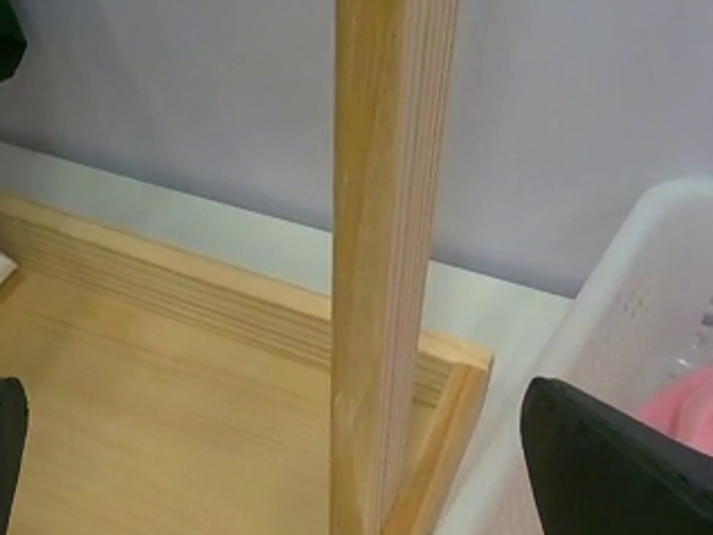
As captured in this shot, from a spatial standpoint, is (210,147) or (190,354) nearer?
(190,354)

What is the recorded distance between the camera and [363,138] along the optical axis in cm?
21.0

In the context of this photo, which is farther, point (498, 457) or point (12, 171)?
point (12, 171)

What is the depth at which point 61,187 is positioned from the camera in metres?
0.62

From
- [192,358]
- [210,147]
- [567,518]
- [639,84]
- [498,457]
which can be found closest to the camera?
[567,518]

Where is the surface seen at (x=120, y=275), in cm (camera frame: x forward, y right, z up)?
(51.7, -14.1, -0.5)

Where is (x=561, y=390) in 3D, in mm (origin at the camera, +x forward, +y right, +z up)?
(138, 31, -19)

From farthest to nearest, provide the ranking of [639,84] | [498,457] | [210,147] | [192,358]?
[210,147], [192,358], [639,84], [498,457]

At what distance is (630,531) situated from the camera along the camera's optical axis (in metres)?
0.11

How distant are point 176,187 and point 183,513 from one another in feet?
0.87

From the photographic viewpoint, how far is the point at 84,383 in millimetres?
493

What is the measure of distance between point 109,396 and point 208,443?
0.07 m

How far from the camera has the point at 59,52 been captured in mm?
581

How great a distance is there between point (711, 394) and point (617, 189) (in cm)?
13.2

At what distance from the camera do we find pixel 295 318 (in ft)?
1.58

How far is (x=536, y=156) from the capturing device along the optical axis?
50.4 cm

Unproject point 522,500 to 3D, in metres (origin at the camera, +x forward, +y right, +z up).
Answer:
(0.369, 0.068, -0.097)

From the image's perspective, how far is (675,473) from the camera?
0.333 feet

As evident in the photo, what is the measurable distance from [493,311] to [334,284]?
1.021 ft

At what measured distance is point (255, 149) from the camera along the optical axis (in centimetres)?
57.6

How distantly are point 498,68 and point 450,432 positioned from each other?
194 mm

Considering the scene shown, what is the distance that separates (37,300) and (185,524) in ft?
0.61

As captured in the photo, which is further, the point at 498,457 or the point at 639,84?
the point at 639,84
